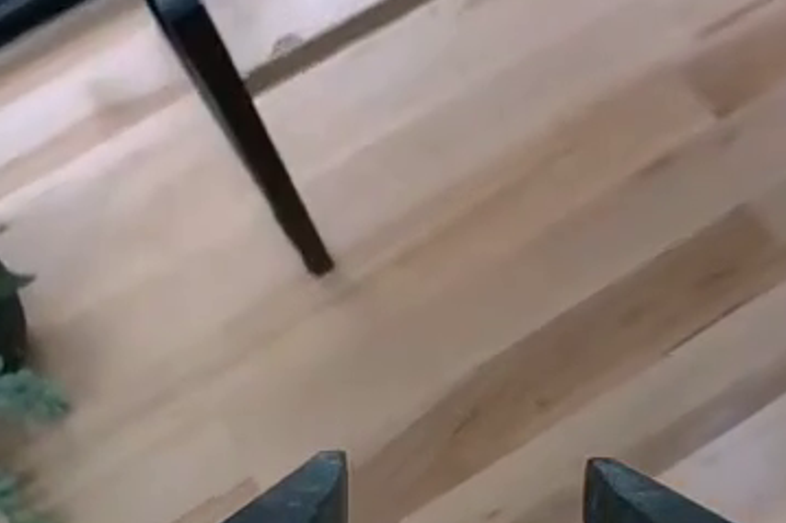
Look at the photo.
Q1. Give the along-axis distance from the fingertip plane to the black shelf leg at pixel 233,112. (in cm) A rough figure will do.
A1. around 15 cm

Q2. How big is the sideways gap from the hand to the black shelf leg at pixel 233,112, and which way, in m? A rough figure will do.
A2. left 0.07 m

